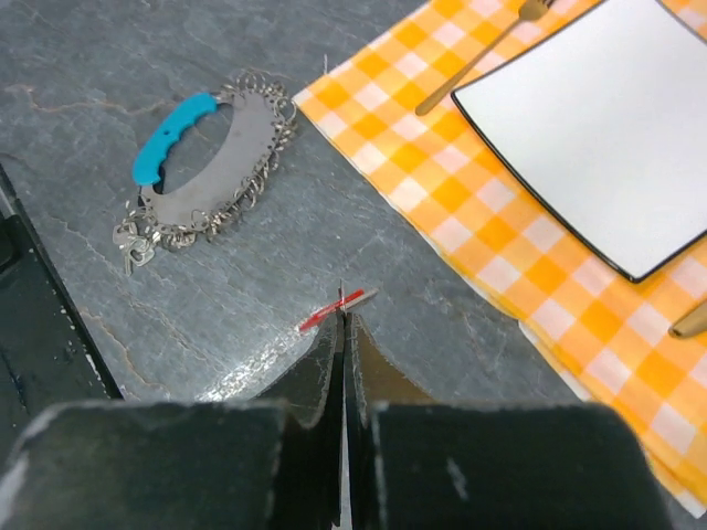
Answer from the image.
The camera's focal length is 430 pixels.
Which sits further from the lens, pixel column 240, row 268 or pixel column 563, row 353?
pixel column 240, row 268

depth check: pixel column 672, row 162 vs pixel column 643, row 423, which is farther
pixel column 672, row 162

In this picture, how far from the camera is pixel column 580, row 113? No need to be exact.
0.36 metres

